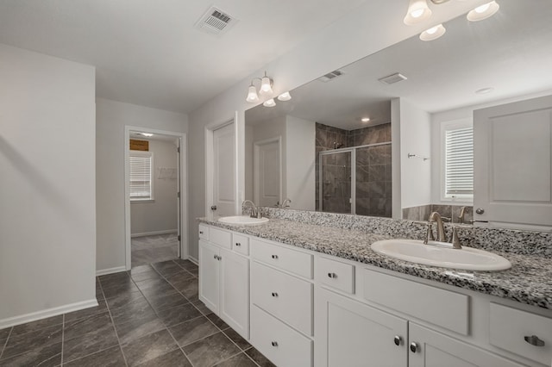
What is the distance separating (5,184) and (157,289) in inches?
68.8

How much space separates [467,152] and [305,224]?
125 cm

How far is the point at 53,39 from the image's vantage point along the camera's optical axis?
6.87 feet

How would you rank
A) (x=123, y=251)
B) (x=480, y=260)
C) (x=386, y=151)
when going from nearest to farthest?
(x=480, y=260), (x=386, y=151), (x=123, y=251)

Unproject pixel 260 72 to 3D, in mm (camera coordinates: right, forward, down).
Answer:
(-170, 2635, -1181)

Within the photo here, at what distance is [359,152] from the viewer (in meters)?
1.85

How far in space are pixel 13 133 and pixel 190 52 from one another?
172cm

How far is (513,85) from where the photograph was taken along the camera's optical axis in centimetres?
115

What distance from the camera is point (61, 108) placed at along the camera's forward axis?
2.40 metres

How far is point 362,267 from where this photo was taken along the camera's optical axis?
1.14 meters

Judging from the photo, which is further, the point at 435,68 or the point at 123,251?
the point at 123,251

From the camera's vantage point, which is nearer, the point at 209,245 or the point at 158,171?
the point at 209,245

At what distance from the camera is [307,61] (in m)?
2.11

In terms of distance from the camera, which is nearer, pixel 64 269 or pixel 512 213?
pixel 512 213

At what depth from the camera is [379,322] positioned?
3.50ft

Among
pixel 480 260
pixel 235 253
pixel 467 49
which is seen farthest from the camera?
pixel 235 253

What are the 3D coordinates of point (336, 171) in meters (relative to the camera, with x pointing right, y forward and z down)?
(0.50, 2.04, -0.10)

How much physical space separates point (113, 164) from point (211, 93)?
68.4 inches

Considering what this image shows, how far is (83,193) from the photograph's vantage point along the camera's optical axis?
2.50m

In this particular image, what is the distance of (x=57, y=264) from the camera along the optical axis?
7.79 feet

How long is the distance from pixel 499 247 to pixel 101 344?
2.68 meters

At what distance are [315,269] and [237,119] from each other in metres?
2.09

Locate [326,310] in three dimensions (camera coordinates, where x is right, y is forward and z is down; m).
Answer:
(0.26, 1.29, 0.66)
